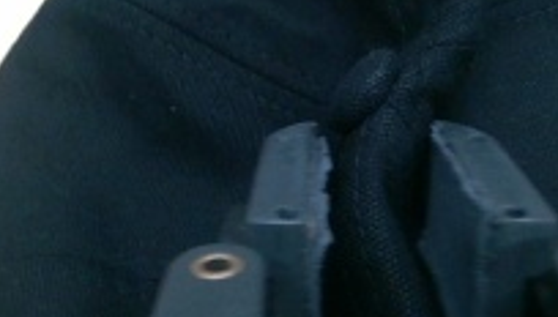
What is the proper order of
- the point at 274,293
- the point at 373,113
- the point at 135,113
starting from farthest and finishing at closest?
the point at 135,113 > the point at 373,113 > the point at 274,293

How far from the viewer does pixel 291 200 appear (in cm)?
8.1

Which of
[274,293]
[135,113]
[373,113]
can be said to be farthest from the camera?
[135,113]

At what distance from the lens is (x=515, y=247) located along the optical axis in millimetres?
73

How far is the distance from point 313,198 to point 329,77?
52 mm

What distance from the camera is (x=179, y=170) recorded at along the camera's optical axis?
12.9 centimetres

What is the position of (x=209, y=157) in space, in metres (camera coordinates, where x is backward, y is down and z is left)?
(-0.128, 0.000, 0.015)

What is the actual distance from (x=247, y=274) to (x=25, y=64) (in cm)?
9.7

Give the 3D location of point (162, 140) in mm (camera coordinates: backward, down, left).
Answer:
(-130, -4, 25)

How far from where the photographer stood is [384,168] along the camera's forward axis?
100 millimetres

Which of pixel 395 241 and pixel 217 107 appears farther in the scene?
pixel 217 107

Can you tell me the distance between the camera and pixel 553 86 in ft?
0.415

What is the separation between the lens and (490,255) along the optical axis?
0.073 metres

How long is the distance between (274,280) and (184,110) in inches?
2.45

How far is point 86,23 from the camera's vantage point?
0.138 meters

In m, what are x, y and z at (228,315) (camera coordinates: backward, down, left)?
(-0.062, 0.016, 0.005)

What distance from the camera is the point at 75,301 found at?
0.111 m

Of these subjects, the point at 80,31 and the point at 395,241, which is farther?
the point at 80,31

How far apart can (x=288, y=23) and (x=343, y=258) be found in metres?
0.061

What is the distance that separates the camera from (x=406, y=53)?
120 millimetres

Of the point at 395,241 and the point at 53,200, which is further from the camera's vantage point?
the point at 53,200

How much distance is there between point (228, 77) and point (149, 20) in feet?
0.076

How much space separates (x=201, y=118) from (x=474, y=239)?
0.229ft
